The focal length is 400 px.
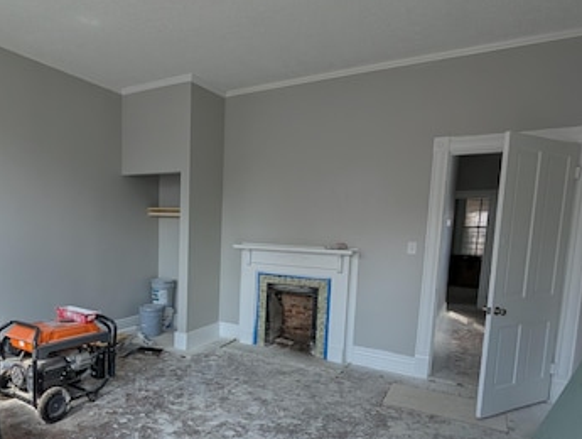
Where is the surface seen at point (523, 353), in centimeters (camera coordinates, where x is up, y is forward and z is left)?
(-108, 342, -174)

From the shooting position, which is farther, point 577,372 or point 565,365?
point 565,365

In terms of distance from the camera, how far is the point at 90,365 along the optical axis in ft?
9.26

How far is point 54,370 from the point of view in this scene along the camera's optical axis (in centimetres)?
251

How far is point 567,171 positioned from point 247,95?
9.93ft

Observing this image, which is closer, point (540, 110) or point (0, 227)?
point (0, 227)

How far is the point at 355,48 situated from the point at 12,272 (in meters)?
3.63

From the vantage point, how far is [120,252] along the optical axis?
14.8 ft

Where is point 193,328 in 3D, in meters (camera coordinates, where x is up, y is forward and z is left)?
(-1.23, 4.29, 1.12)

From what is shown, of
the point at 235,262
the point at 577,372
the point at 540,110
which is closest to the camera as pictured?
the point at 577,372

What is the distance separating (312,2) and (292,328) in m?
3.18

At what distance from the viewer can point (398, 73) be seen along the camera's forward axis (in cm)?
423

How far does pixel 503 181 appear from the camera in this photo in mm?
3224

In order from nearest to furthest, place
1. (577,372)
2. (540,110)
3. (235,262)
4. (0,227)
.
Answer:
(577,372), (0,227), (540,110), (235,262)

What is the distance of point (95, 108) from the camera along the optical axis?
4.23 metres

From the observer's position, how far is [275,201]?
4655 millimetres

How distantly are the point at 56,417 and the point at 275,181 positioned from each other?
10.5ft

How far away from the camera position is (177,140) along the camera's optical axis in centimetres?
431

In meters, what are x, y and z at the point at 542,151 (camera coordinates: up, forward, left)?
(0.44, 3.44, -1.73)

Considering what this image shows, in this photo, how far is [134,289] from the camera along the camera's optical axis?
468cm

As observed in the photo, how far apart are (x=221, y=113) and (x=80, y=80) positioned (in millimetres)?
1575

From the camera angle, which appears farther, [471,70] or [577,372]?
[471,70]

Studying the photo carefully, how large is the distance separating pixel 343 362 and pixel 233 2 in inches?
132
